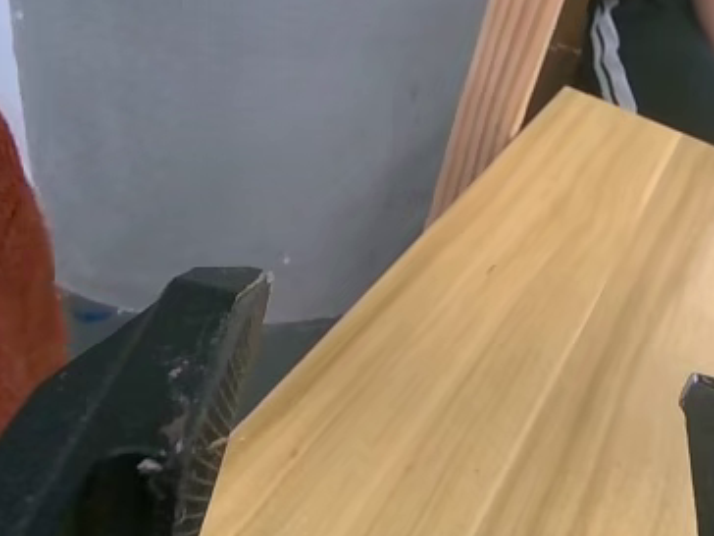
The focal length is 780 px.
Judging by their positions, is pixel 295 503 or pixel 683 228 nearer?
pixel 295 503

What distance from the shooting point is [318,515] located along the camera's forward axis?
247 millimetres

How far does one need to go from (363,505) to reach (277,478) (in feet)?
0.099

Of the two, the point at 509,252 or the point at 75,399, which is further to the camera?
the point at 509,252

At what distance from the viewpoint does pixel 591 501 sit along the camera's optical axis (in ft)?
0.920

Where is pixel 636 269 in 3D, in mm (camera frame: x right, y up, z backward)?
(149, -1, -399)

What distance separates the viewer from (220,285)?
0.084 m

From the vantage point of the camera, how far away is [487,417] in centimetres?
29.6

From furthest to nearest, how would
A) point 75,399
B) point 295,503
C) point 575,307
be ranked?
point 575,307 > point 295,503 > point 75,399

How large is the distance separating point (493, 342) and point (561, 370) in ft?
0.106

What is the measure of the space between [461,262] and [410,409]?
9.9 centimetres

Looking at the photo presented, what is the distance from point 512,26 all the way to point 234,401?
1.481ft

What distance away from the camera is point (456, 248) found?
1.222ft

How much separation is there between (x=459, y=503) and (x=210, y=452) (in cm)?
20.8

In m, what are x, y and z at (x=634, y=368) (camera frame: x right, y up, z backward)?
(0.127, -0.046, -0.341)

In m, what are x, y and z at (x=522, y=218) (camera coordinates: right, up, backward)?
(0.088, 0.026, -0.407)

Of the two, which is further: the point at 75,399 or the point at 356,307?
the point at 356,307

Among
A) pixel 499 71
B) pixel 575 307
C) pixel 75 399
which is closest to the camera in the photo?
pixel 75 399

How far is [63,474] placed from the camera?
0.061 meters

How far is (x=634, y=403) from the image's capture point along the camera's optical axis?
0.323 metres

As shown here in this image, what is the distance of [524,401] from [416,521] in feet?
0.255

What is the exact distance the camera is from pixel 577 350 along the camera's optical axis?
13.33 inches

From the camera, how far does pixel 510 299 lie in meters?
0.354
